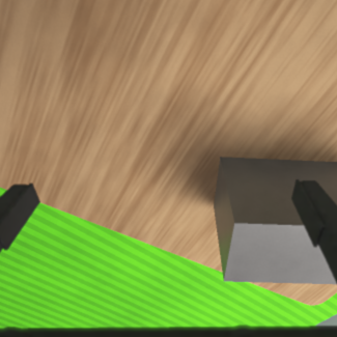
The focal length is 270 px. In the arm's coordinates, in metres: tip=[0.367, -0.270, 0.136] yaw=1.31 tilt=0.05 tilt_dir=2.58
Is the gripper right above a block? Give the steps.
Block: pixel (276, 227)
Where the gripper would land: (175, 94)
Offset right in the picture ~ 0.059 m
Offset up in the picture ~ -0.057 m
Picture right, in the arm's axes = (cos(yaw), sin(yaw)) = (cos(1.31), sin(1.31)) = (0.258, 0.966)
Picture up, in the arm's axes = (-sin(yaw), cos(yaw)) = (-0.966, 0.258)
Move = offset right * picture right + offset up * picture up = 0.059 * (0.258, 0.966) + (-0.057) * (-0.966, 0.258) = (0.070, 0.042) m
New position = tip + move = (0.367, -0.270) + (0.070, 0.042) = (0.437, -0.228) m
Length of the move = sqrt(0.070**2 + 0.042**2) = 0.082 m
Lined up (within 0.02 m)? 0.082 >= 0.02, so no
